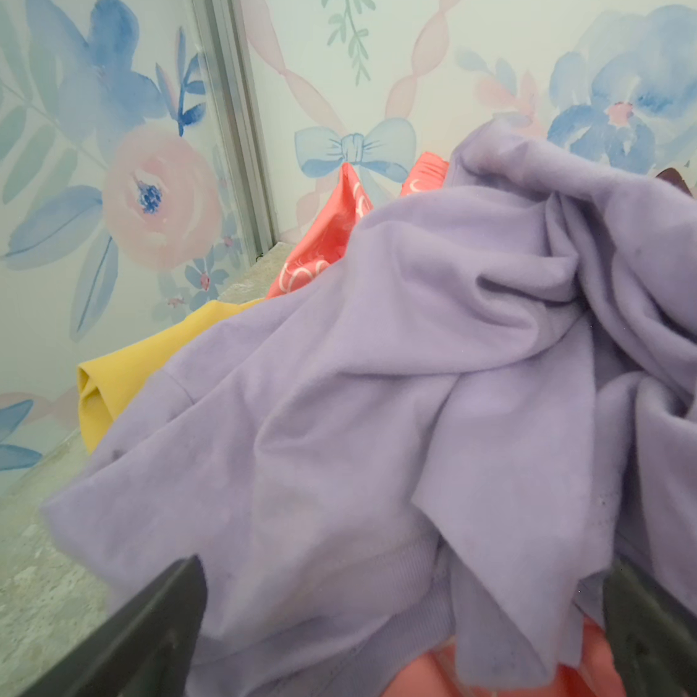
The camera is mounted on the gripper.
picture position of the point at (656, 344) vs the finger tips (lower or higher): higher
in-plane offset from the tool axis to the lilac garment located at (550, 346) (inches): right 2, up 1
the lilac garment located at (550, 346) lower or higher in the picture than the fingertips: higher
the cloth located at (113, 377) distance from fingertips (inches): 7
